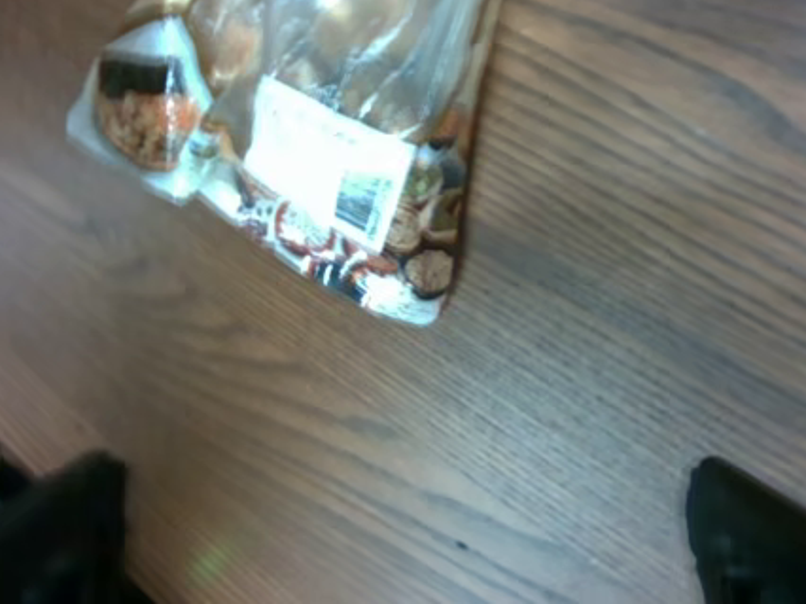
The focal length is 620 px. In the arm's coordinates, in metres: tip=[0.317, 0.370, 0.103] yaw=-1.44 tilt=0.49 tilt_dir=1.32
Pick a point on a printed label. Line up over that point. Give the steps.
Printed label: at (324, 159)
Where the gripper would land: (582, 294)
Offset right in the image ≈ -0.066 m
Offset up in the image ≈ 0.041 m
Image right, in the arm's axes = (cos(yaw), sin(yaw)) = (cos(-1.44), sin(-1.44)) = (0.130, -0.991)
Image up, in the arm's axes = (-sin(yaw), cos(yaw)) = (0.991, 0.130)
Move = offset right · image right + offset up · image up = -0.066 · (0.130, -0.991) + 0.041 · (0.991, 0.130) = (0.032, 0.071) m
Target = tip + move = (0.317, 0.370) + (0.032, 0.071) = (0.349, 0.441) m
Length of the move = √(0.032² + 0.071²) = 0.078 m
Lined up before the move (within 0.02 m)? 0.078 ≥ 0.02, so no
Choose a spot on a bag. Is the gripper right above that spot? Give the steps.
Bag: at (282, 91)
Where the gripper would land: (582, 294)
Offset right in the image ≈ -0.077 m
Offset up in the image ≈ 0.060 m
Image right, in the arm's axes = (cos(yaw), sin(yaw)) = (cos(-1.44), sin(-1.44)) = (0.130, -0.991)
Image up, in the arm's axes = (-sin(yaw), cos(yaw)) = (0.991, 0.130)
Move = offset right · image right + offset up · image up = -0.077 · (0.130, -0.991) + 0.060 · (0.991, 0.130) = (0.049, 0.084) m
Target = tip + move = (0.317, 0.370) + (0.049, 0.084) = (0.366, 0.454) m
Length of the move = √(0.049² + 0.084²) = 0.097 m
Lined up (within 0.02 m)? 0.097 ≥ 0.02, so no
